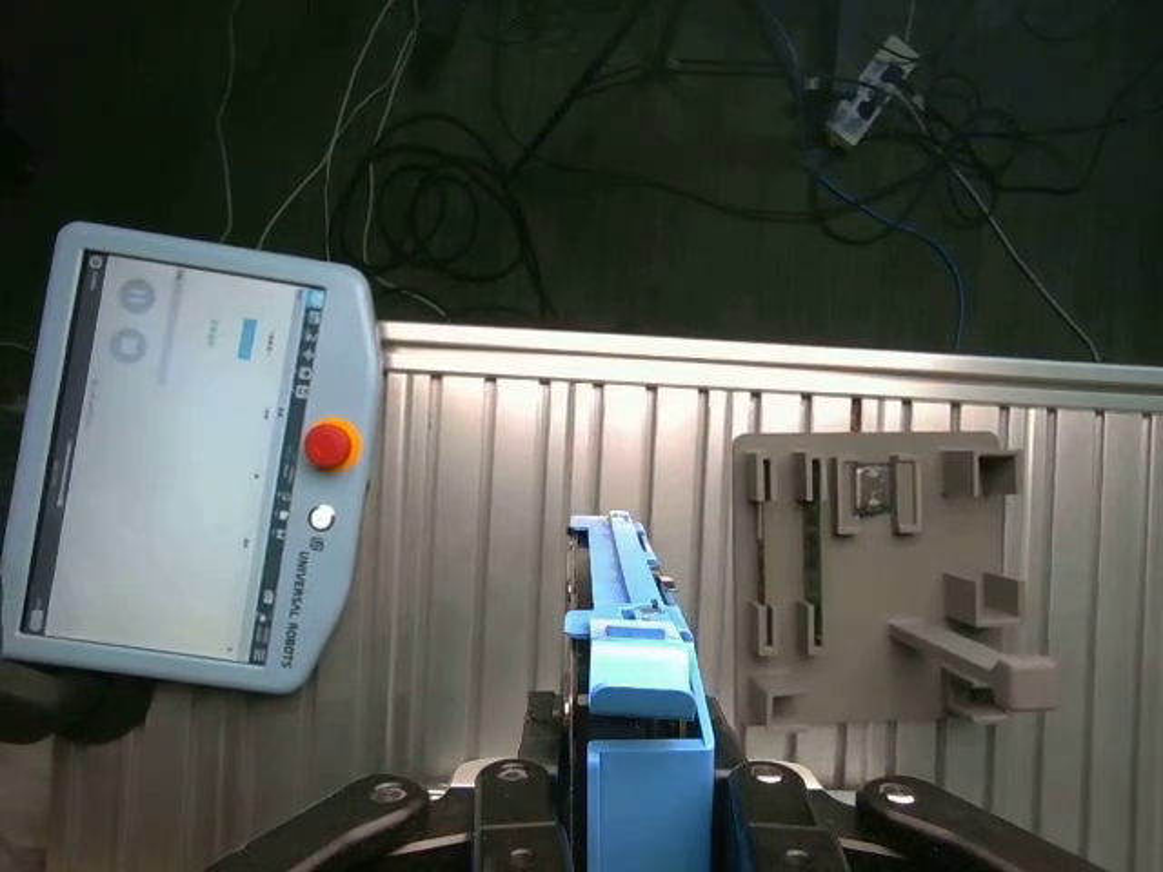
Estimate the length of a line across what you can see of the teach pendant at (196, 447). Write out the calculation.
Real size ~ 29.5 cm
Opposite edges: (158, 678), (229, 248)
Size in the image = sqrt((229 - 158)**2 + (678 - 248)**2) = 436 px
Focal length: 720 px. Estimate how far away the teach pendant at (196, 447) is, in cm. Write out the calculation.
Depth = focal length * real size / size in the image = 720 * 29.5 / 436 = 48.7 cm
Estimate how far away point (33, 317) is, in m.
1.309
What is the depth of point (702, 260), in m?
1.387
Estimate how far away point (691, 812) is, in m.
0.113
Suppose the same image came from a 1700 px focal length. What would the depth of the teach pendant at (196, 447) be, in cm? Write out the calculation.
Depth = focal length * real size / size in the image = 1700 * 29.5 / 436 = 115.0 cm
